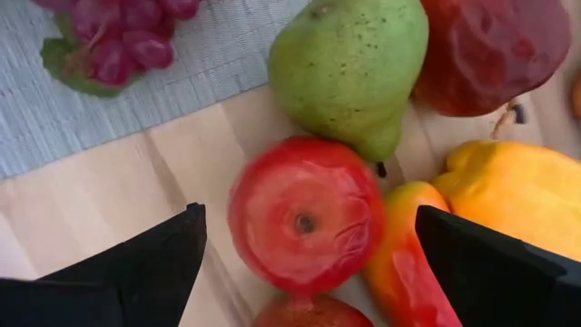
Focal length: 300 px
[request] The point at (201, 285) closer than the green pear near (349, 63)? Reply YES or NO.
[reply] NO
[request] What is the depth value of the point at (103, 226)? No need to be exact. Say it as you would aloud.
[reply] seventeen centimetres
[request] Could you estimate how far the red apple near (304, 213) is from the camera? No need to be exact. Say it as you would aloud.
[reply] twelve centimetres
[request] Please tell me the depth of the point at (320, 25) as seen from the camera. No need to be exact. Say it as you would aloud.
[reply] twelve centimetres
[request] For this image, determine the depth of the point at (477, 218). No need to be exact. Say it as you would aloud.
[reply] sixteen centimetres
